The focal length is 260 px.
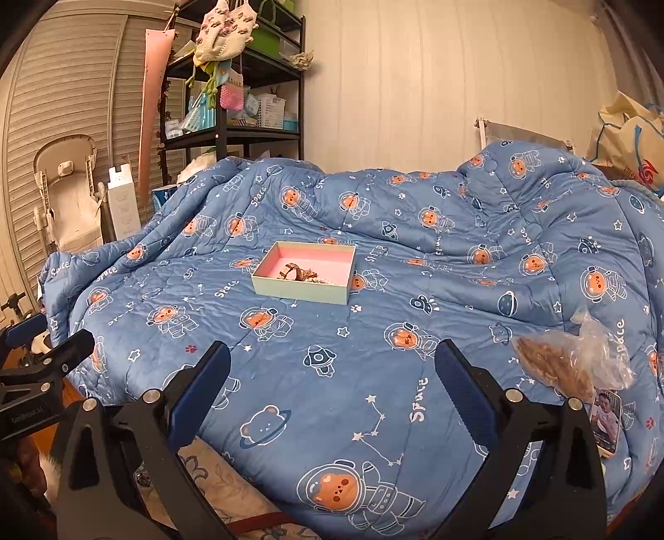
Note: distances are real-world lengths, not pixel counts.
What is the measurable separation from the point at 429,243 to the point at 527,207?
0.340m

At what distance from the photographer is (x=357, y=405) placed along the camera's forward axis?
28.1cm

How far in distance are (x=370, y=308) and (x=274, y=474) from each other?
0.339 m

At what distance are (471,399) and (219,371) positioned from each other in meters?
0.098

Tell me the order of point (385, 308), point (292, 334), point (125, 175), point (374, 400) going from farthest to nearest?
point (125, 175)
point (385, 308)
point (292, 334)
point (374, 400)

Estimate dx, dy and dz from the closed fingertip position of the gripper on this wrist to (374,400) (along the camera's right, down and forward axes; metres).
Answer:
(0.053, 0.130, 0.159)

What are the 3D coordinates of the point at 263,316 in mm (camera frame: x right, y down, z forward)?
(-126, 90, 456)

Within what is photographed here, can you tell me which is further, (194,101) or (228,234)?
(194,101)

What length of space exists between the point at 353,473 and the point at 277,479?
8.0 centimetres

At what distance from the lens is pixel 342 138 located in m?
1.506

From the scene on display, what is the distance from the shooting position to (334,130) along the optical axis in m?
1.498

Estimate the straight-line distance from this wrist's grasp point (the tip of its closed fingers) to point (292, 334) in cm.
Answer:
29.9

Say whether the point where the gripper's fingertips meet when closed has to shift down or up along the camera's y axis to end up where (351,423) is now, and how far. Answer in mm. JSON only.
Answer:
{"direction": "down", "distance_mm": 143}

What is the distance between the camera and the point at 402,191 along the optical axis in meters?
0.789

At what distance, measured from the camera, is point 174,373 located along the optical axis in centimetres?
29.7

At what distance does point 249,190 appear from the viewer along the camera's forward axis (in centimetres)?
74.5

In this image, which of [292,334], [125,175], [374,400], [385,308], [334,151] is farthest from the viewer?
[334,151]

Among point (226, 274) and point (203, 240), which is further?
point (203, 240)

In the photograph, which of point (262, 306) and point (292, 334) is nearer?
point (292, 334)

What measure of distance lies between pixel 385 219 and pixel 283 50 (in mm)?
1319

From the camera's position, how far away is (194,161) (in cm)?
100.8

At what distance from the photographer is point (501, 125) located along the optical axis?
3.293ft

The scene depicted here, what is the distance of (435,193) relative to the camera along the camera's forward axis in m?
0.756

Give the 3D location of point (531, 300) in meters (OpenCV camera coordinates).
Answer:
(0.386, 0.061, 0.378)

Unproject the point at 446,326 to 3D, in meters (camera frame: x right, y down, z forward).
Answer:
(0.208, 0.105, 0.422)

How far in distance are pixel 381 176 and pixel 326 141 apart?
86.3cm

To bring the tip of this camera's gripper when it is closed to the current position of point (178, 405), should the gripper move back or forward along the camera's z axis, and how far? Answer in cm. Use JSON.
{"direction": "back", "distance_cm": 6.8}
